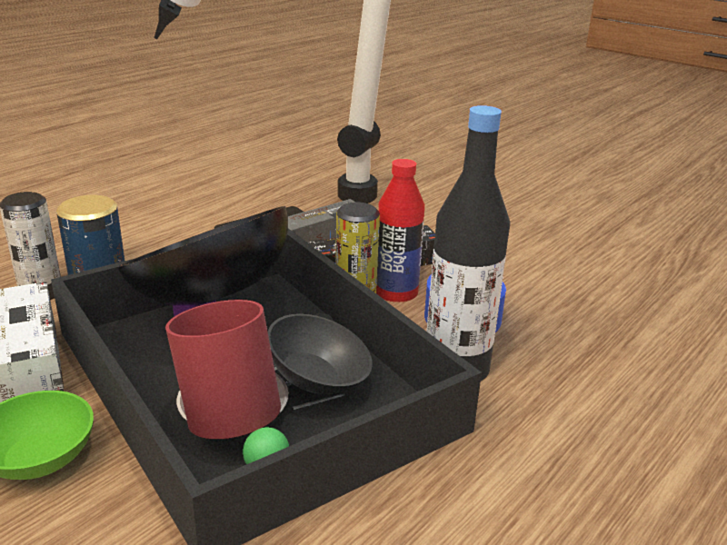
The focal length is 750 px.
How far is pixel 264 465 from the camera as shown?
60.5cm

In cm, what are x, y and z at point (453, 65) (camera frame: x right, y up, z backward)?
(25.7, 59.3, -213.8)

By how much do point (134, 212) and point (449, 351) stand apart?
662mm

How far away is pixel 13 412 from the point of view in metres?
0.729

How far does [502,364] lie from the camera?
2.841 feet

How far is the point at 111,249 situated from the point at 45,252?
0.078m

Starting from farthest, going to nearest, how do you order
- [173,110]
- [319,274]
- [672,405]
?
[173,110], [319,274], [672,405]

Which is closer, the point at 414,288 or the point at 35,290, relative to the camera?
the point at 35,290

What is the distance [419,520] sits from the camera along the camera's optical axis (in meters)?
0.657

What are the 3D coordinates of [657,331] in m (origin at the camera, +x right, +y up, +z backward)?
(0.370, -0.075, -0.938)

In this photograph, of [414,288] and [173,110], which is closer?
[414,288]

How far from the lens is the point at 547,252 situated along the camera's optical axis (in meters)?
1.120

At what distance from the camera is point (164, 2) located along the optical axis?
123.7 cm

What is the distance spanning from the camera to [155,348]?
2.846ft

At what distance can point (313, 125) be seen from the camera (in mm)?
1618

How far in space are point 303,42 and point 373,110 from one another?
4.144 feet

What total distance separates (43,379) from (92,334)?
6.6cm

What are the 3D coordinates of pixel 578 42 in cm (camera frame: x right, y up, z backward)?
(71.6, 76.7, -248.4)

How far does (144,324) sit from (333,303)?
233 mm

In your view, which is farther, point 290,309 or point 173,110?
point 173,110

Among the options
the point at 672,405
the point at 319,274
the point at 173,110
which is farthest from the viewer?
the point at 173,110

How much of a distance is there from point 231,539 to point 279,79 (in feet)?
4.981

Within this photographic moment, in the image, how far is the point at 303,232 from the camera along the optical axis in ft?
3.582
